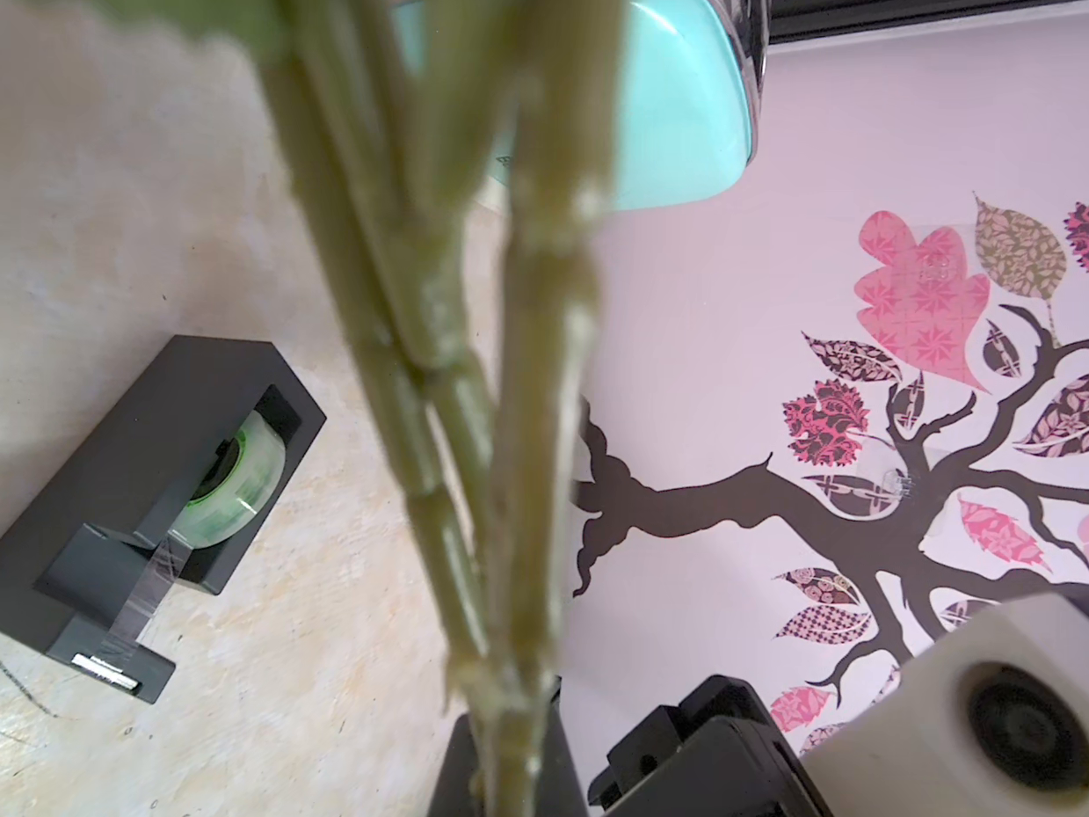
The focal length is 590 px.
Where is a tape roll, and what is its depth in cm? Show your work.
Pixel: (239, 485)
Endpoints: (210, 470), (265, 504)
Span in the image = √((265 - 210)² + (504 - 470)²) = 65 px
True span ≈ 2.1 cm
Distance = focal length · true span / span in the image = 590 · 2.1 / 65 = 19.1 cm
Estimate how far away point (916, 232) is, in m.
0.59
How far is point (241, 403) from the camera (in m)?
0.21
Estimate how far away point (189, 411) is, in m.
0.21
